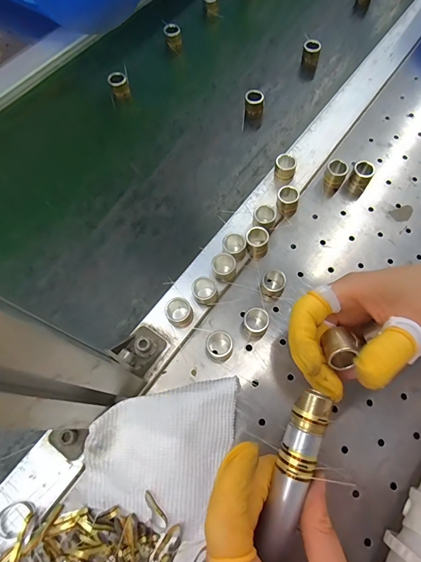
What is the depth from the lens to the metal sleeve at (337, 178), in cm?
33.0
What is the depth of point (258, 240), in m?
0.287
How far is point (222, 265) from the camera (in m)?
0.282
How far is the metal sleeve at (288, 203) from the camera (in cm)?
31.7
